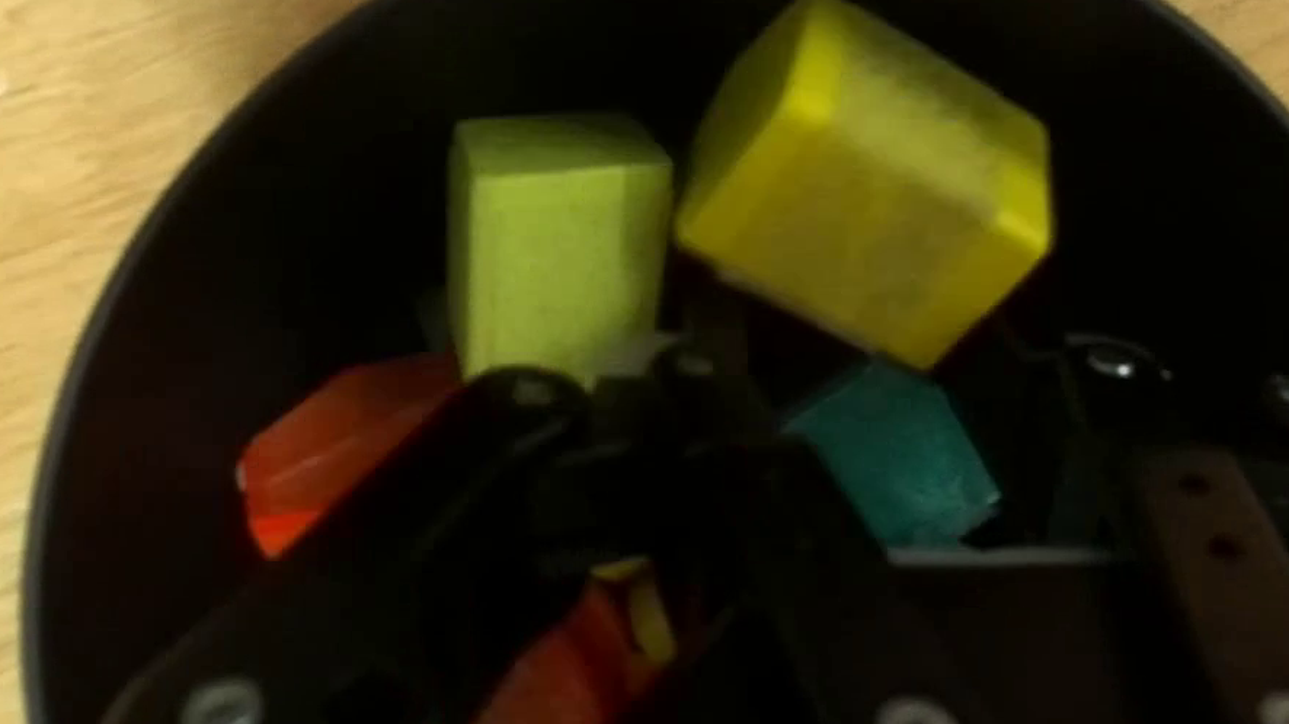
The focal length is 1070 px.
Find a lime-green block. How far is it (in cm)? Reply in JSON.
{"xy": [562, 246], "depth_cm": 14.6}
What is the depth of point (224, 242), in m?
0.13
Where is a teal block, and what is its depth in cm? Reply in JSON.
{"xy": [894, 455], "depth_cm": 16.0}
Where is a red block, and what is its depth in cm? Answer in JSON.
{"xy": [349, 442], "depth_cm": 15.1}
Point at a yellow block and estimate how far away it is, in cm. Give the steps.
Location: (873, 172)
Edge pixels: (714, 98), (1024, 279)
Size in the image = sqrt((1024 - 714)^2 + (279 - 98)^2) = 359 px
Actual size ≈ 4.9 cm
Depth = focal length * actual size / size in the image = 1070 * 4.9 / 359 = 14.6 cm
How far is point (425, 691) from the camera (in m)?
0.08
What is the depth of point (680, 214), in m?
0.15
